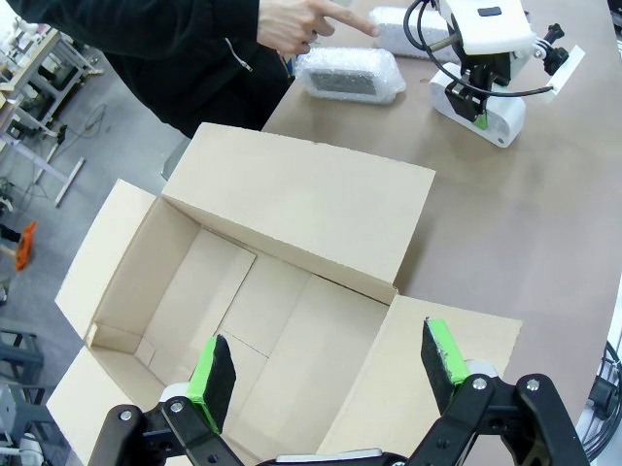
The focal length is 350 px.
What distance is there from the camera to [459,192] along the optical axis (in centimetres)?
42.9

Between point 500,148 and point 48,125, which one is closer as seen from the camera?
point 500,148

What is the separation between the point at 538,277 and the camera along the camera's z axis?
35.4 cm

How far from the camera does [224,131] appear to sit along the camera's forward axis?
0.457 m

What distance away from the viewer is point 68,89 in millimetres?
3105

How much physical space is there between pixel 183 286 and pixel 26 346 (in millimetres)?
2414

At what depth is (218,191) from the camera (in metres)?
0.424

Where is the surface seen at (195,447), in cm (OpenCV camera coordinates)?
(-2.9, 5.4, 7.6)

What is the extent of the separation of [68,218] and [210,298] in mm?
2522

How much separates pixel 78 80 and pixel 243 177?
4331 millimetres

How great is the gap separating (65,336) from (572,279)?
8.229 ft

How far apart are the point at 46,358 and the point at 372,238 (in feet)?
8.456

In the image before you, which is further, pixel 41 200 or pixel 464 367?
pixel 41 200

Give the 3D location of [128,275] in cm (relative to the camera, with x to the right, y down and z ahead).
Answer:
(-26.5, 5.5, 46.5)

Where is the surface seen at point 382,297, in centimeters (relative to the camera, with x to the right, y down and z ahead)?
(8.0, 6.6, 37.8)

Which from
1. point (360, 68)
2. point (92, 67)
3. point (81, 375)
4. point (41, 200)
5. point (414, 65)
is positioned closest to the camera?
point (81, 375)

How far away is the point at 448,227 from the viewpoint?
418 mm

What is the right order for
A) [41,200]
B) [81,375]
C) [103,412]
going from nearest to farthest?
[103,412], [81,375], [41,200]

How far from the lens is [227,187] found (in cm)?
41.9

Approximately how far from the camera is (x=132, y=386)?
1.295 feet

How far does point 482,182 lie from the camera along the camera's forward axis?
42.3cm

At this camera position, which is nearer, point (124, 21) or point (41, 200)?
point (124, 21)

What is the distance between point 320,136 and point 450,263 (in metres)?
0.285
